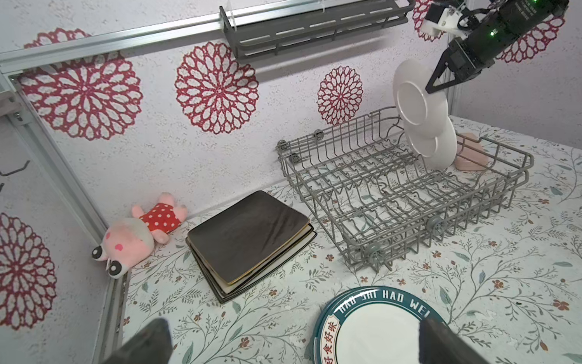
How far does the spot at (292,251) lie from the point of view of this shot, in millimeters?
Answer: Around 506mm.
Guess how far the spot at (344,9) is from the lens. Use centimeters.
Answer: Around 67.1cm.
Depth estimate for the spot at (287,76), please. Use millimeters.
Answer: I'd estimate 730mm.
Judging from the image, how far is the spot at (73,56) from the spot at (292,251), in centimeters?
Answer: I'd say 55.0cm.
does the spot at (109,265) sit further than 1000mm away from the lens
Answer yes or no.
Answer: No
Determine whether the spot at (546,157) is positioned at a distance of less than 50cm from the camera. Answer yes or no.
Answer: No
